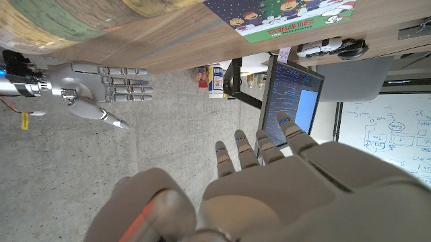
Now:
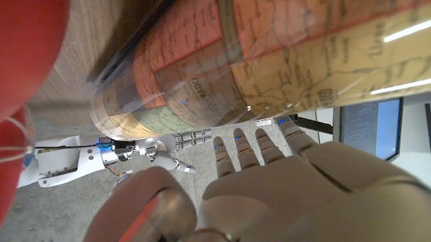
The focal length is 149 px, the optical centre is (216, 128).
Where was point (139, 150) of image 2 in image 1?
[51, 88]
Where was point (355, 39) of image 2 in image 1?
out of view
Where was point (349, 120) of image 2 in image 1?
[275, 97]
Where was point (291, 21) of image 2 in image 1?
out of view
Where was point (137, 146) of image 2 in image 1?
[49, 83]
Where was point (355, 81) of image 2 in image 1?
out of view
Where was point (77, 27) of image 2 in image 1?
out of view
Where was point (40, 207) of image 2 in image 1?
out of view
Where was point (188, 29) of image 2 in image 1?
out of view
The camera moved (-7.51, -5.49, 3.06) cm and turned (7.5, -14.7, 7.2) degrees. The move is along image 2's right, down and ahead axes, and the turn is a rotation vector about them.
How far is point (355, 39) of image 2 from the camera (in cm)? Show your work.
Same point in image 1: out of view, so can't triangulate
Depth ≈ 4.8 cm
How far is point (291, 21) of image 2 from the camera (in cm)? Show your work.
Same point in image 1: out of view, so can't triangulate
Depth ≈ 5.4 cm
